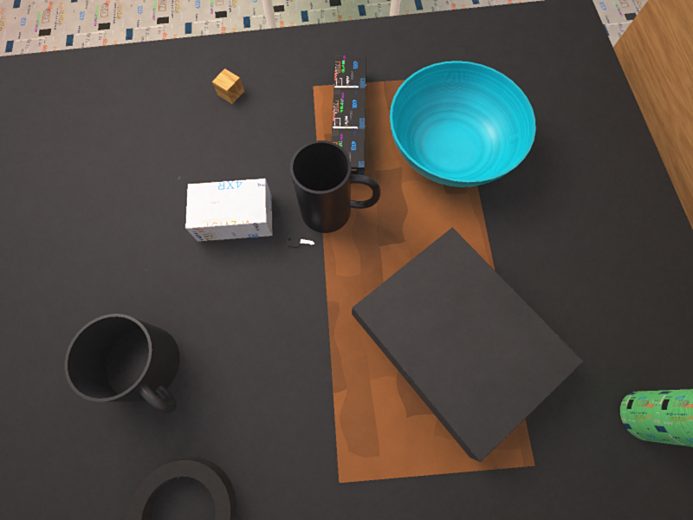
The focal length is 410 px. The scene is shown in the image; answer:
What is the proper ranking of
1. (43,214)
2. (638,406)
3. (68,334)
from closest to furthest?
(638,406) → (68,334) → (43,214)

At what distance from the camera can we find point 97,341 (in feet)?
1.545

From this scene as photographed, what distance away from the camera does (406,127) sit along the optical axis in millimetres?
584

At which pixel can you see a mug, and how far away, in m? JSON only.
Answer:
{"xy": [122, 360], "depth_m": 0.498}

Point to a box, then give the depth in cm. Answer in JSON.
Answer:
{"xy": [465, 342], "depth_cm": 46.4}

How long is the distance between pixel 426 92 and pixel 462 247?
0.241m

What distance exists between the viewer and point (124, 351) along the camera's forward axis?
502 millimetres

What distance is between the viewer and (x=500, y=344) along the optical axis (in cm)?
46.3

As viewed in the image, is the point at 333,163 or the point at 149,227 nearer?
the point at 333,163

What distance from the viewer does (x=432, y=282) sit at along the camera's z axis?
48.7 cm

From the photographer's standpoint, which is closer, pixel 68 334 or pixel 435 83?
pixel 68 334

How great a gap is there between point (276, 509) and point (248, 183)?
0.380 m

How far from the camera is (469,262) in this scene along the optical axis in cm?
49.5

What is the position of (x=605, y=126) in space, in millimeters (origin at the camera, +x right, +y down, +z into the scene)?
(379, -195, 607)

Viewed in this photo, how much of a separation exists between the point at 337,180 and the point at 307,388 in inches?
10.36

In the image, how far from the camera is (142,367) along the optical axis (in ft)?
1.625

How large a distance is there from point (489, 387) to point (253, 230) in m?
0.337

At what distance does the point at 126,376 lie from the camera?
1.615ft

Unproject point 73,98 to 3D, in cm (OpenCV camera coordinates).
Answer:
(-41.5, -24.5, 63.0)
